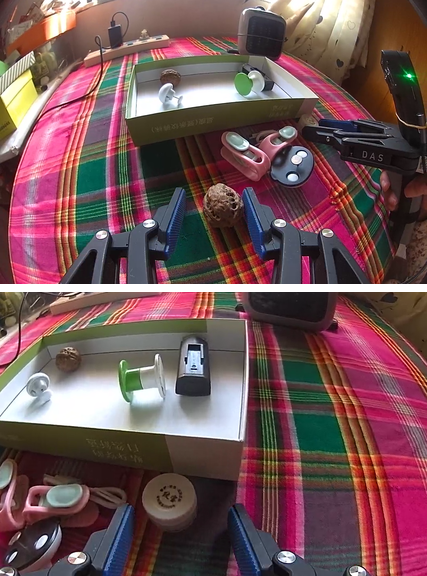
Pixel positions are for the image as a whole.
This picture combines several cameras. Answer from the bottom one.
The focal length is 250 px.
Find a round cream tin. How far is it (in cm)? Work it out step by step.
Pixel: (169, 502)
Edge pixels: (141, 502), (197, 502)
Size in pixels = 197 - 141 = 56 px
True size: about 2.7 cm
Depth = focal length * true size / size in pixels = 250 * 2.7 / 56 = 12.1 cm
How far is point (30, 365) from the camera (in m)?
0.243
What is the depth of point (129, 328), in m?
0.228
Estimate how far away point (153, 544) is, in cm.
12.3
